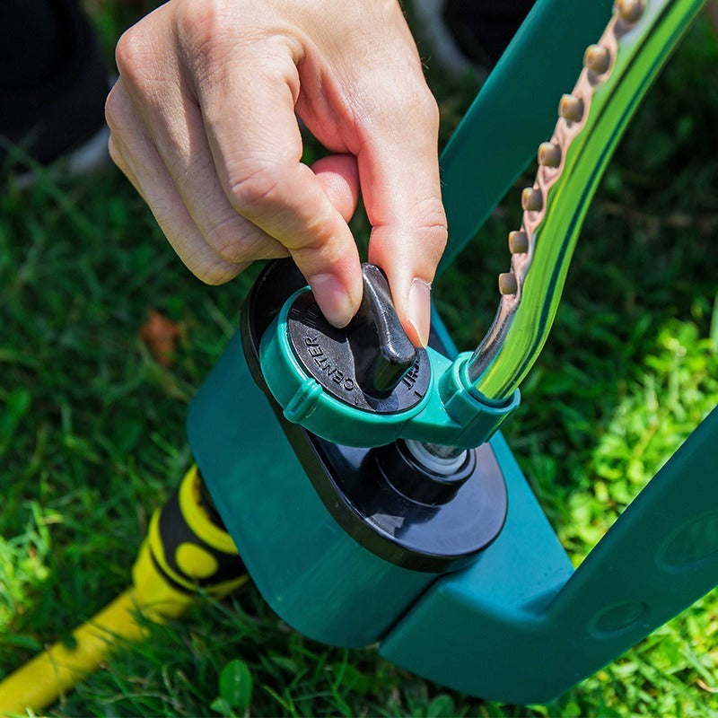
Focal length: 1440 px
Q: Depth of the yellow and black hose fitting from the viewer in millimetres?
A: 427
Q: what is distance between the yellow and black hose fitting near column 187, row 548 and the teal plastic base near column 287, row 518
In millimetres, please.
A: 58
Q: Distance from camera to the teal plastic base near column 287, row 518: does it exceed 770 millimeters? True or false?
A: false
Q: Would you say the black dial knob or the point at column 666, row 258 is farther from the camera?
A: point at column 666, row 258
